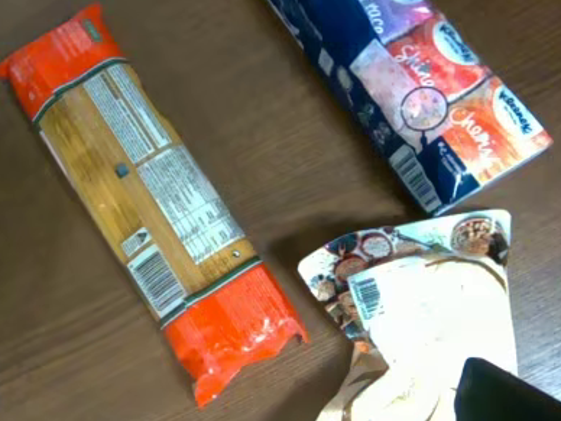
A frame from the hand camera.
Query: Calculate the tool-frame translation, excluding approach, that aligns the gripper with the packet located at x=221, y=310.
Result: 0.4 centimetres left, 11.5 centimetres down.
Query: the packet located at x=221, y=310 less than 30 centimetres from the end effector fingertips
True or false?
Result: True.
